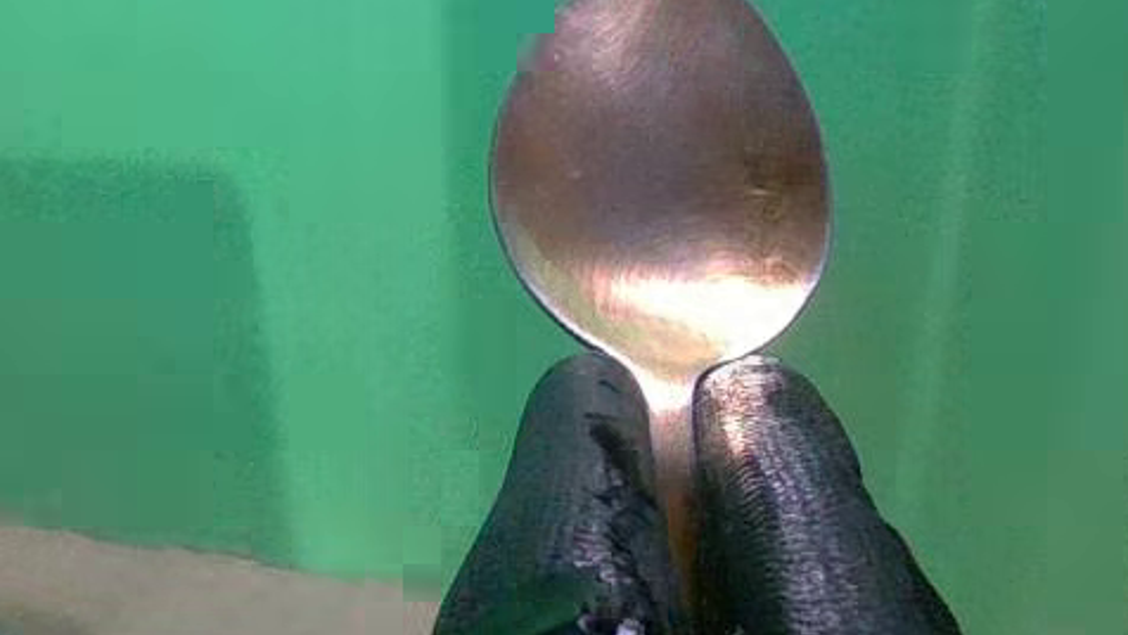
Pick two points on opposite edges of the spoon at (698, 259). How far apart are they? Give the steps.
Real size ~ 3.5 cm
Opposite edges: (567, 328), (828, 192)
Size in the image = sqrt((828 - 567)**2 + (328 - 192)**2) = 294 px
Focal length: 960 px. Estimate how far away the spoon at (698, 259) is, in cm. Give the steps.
Depth = focal length * real size / size in the image = 960 * 3.5 / 294 = 11.4 cm
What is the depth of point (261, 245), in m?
0.39
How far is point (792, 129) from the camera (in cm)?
11.4
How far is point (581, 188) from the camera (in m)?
0.11
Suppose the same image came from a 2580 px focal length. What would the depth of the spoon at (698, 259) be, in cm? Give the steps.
Depth = focal length * real size / size in the image = 2580 * 3.5 / 294 = 30.7 cm
